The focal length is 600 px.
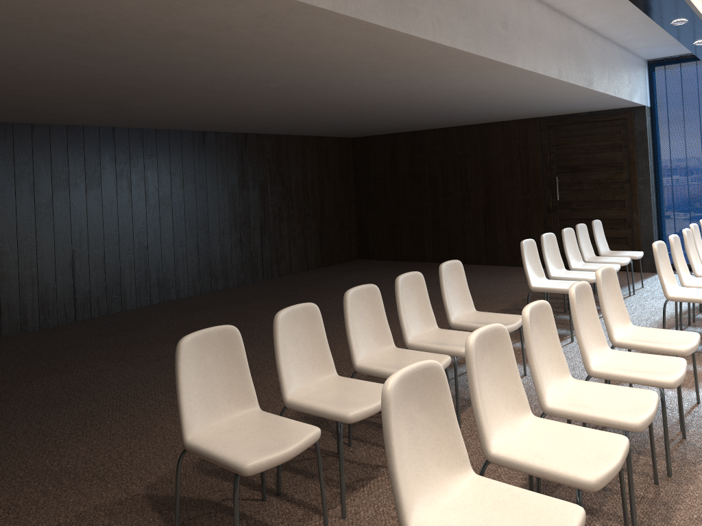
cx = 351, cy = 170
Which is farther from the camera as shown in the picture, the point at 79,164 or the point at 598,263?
the point at 79,164

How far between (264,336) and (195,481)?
3029 mm

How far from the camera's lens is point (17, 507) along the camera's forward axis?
304 cm

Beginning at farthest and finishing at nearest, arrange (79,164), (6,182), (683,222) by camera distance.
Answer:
1. (683,222)
2. (79,164)
3. (6,182)

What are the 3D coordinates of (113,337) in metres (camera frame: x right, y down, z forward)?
(-2.58, 1.83, 6.53)

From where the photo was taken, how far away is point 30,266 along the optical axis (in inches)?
280

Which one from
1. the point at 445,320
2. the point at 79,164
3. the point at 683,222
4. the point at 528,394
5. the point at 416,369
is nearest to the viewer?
the point at 416,369

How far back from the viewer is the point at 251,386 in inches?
115

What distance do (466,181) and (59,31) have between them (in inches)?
325

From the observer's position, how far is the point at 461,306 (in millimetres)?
4740

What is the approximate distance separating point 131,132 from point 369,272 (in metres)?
4.48

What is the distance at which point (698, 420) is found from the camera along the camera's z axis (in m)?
3.66

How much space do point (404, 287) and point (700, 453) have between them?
6.29 feet

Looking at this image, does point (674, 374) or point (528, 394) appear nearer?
point (674, 374)

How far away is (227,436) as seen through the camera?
2672 mm

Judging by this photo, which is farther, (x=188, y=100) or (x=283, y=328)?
(x=188, y=100)

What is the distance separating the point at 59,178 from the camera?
7.44 m

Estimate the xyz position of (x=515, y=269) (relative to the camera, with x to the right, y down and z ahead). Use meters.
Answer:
(2.68, 1.62, 9.78)

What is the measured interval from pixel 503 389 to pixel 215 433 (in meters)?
1.30

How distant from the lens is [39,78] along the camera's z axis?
14.8 feet

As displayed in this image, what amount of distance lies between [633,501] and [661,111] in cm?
756

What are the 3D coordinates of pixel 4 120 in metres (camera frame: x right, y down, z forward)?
(-3.94, -0.56, 6.83)

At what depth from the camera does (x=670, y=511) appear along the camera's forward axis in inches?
106
